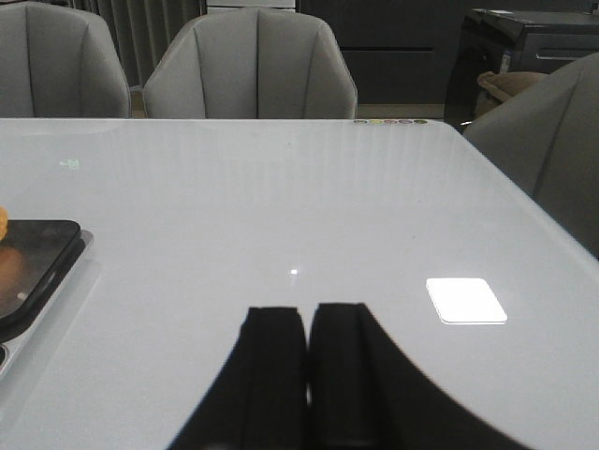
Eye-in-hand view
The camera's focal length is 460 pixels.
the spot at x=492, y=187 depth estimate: 63.3 cm
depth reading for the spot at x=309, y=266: 45.5 cm
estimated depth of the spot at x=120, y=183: 61.1 cm
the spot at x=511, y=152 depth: 77.3 cm
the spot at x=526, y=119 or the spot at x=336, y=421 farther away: the spot at x=526, y=119
